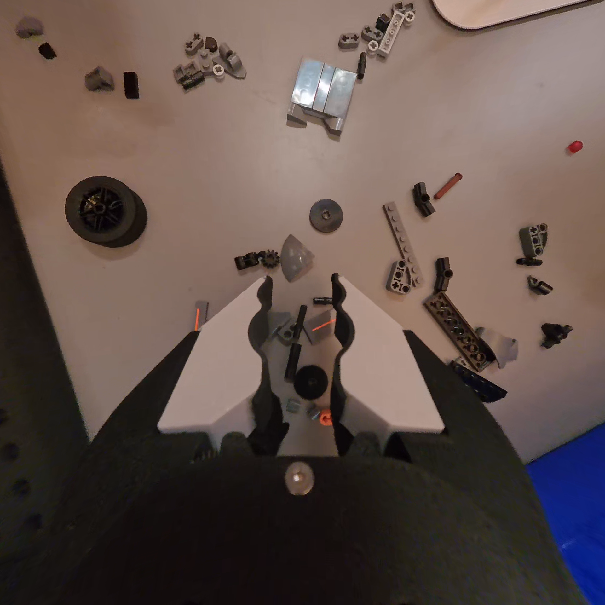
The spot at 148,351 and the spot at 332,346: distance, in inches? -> 5.0 in
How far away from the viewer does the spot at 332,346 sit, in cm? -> 18.2 cm
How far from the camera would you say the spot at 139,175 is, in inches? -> 6.9 in
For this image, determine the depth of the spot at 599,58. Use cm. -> 20.1 cm
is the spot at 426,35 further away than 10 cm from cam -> yes
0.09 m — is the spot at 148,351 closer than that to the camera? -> no
